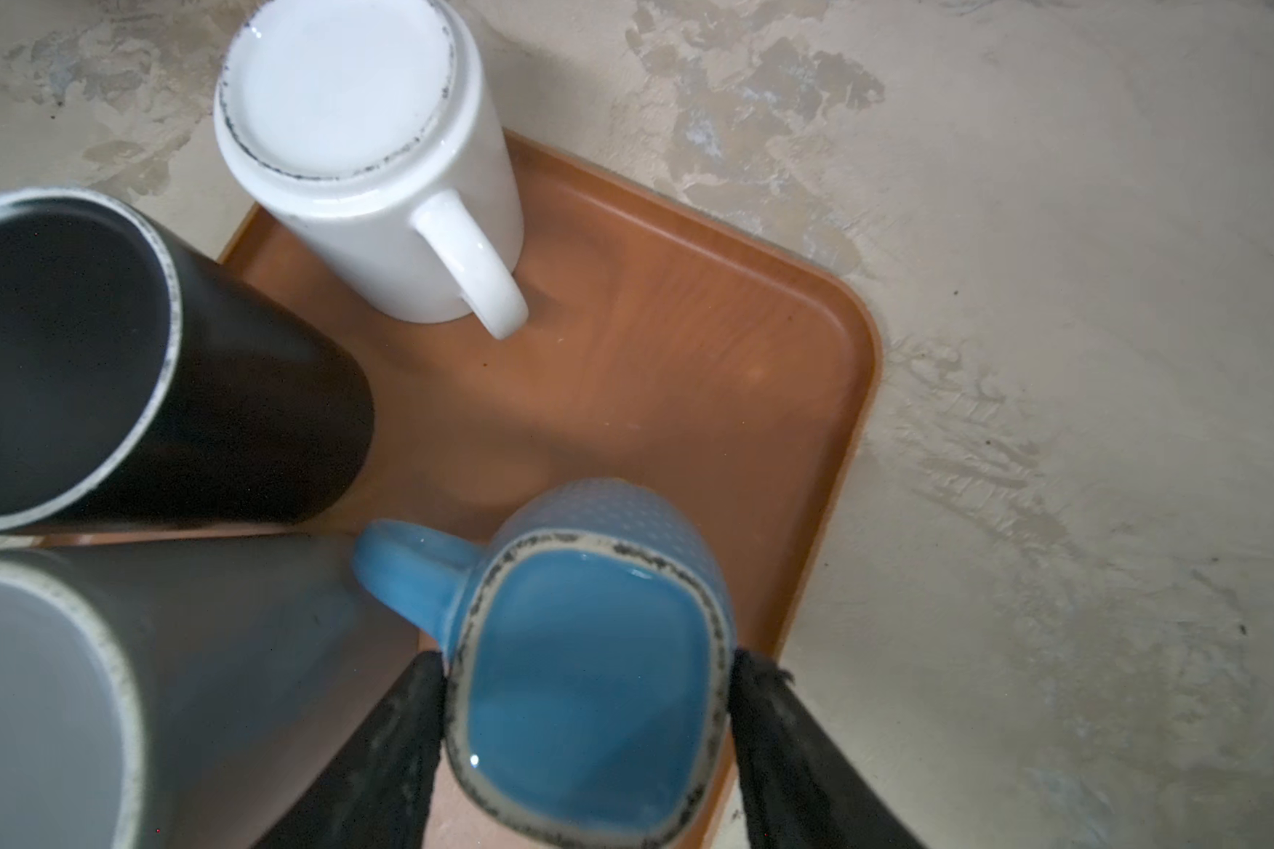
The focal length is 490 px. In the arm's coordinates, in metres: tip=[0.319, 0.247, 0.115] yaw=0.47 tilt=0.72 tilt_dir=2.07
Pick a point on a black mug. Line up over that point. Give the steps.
Black mug: at (115, 392)
Where the gripper would land: (591, 614)
Error right in the image ~ -0.107 m
Error up in the image ~ 0.057 m
Image right, in the arm's axes = (cos(yaw), sin(yaw)) = (cos(0.47), sin(0.47)) = (0.892, 0.453)
Image up, in the arm's axes = (-sin(yaw), cos(yaw)) = (-0.453, 0.892)
Move = error right * image right + error up * image up = -0.107 * (0.892, 0.453) + 0.057 * (-0.453, 0.892) = (-0.121, 0.002) m
New position = tip + move = (0.319, 0.247) + (-0.121, 0.002) = (0.198, 0.249) m
Length of the move = sqrt((-0.121)**2 + 0.002**2) = 0.121 m
Lined up before moving (within 0.02 m)? 0.121 >= 0.02, so no
